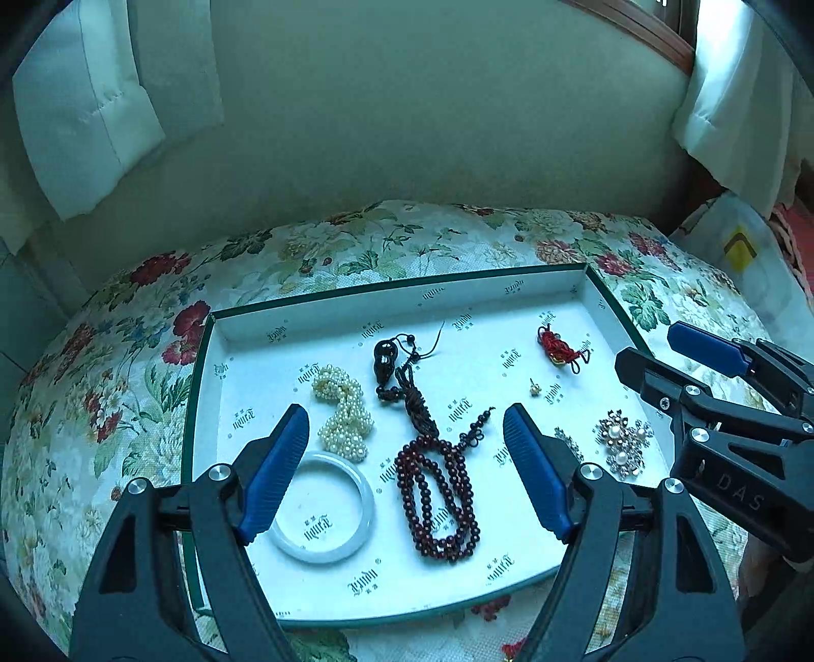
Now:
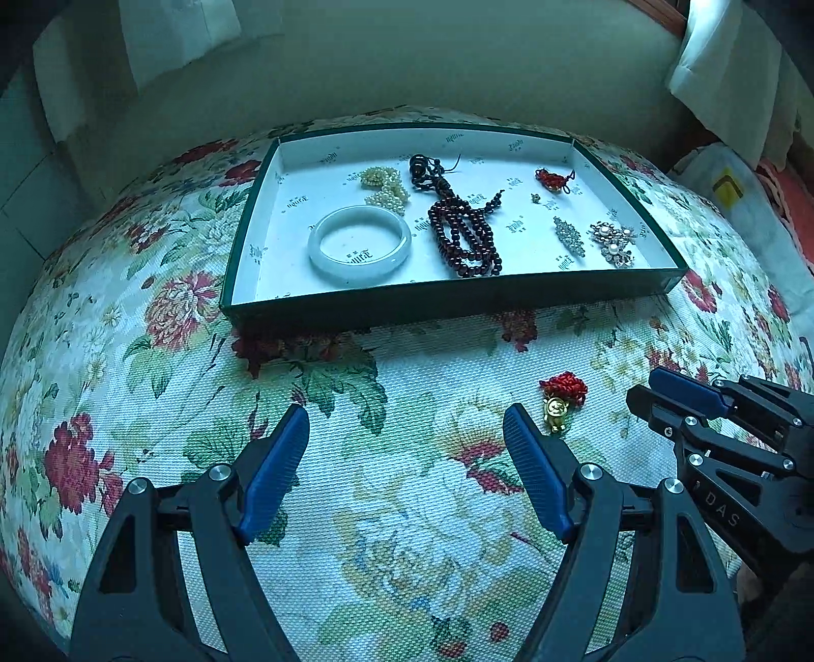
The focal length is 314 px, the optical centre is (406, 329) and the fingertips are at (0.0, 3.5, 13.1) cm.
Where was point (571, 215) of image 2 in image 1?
[577, 405]
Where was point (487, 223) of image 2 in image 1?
[466, 468]
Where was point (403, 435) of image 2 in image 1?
out of view
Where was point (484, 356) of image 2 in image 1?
[450, 629]
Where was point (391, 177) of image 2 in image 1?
[348, 402]
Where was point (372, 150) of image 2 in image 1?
[329, 320]
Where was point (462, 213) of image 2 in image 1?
[437, 450]
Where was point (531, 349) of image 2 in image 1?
[501, 616]
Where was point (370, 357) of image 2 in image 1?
[340, 633]
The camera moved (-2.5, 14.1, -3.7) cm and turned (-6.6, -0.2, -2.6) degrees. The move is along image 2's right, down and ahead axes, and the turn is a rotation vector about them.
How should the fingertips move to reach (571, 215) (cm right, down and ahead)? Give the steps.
Match in image 1: (577, 405)
Lens distortion: too large to triangulate
Depth ≈ 24.4 cm
Right of the camera ≈ 15.0 cm
Down from the camera ≈ -10.3 cm
Offset = (right, down, depth) − fingertips = (15.0, -10.3, 24.4) − (0.0, 3.5, 13.1) = (15.0, -13.8, 11.3) cm
If I closed now, would that point be between the fingertips? no
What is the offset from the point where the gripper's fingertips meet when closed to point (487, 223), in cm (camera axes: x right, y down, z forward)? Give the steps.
Match in image 1: (466, 468)
Lens distortion: too large to triangulate
Depth ≈ 20.8 cm
Right of the camera ≈ 5.7 cm
Down from the camera ≈ -7.4 cm
Offset = (right, down, depth) − fingertips = (5.7, -7.4, 20.8) − (0.0, 3.5, 13.1) = (5.7, -10.9, 7.7) cm
If I closed now, would that point be between the fingertips? no
